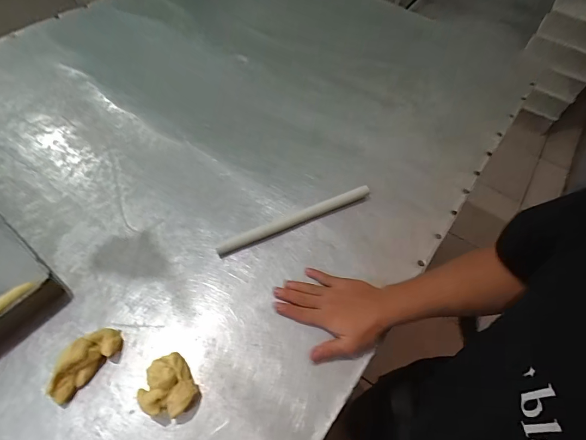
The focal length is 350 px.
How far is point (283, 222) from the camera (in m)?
0.594
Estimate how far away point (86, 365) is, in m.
0.426
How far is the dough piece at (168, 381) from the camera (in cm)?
43.5
